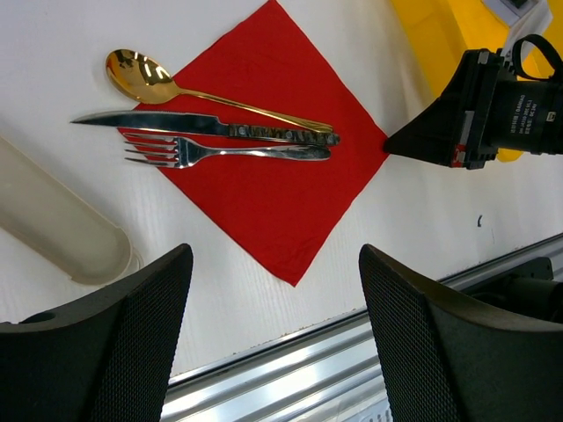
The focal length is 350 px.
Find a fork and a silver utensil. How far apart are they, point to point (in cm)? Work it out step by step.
Fork: at (174, 151), depth ≈ 28.4 cm
Silver utensil: at (145, 120), depth ≈ 27.4 cm
Offset across the image ≈ 3.1 cm
Depth offset = 28.4 − 27.4 = 1.0 cm
Distance = √(offset across the image² + depth offset²) = √(3.1² + 1.0²) = 3.3 cm
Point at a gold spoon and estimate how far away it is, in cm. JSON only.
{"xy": [134, 72], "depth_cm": 25.6}
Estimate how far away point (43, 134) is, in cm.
24.7
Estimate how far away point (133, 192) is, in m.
0.272
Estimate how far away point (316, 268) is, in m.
0.341
